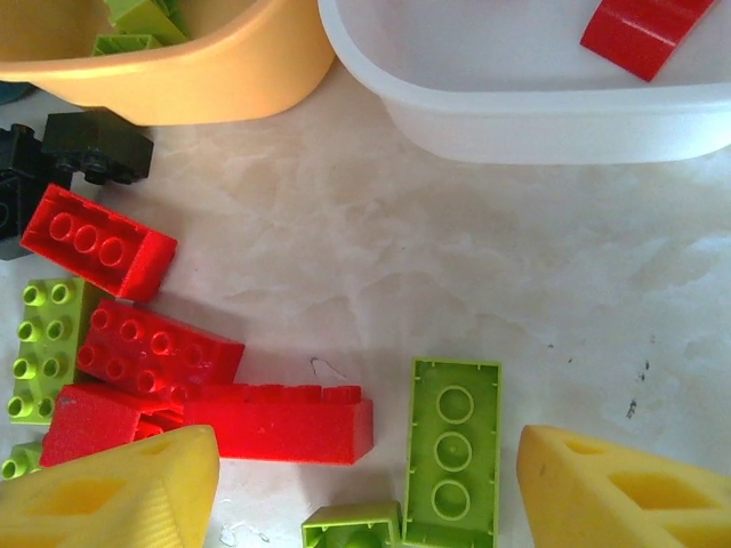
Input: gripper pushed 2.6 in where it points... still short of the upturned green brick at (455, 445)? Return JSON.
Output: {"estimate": false}
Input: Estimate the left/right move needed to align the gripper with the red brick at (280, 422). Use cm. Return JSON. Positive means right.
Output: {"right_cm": -2.9}
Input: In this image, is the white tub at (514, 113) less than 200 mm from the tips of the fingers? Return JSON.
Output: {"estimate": true}
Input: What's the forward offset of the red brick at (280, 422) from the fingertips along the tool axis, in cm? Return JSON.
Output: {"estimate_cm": 4.7}
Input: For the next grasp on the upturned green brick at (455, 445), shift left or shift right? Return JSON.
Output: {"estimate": "right"}
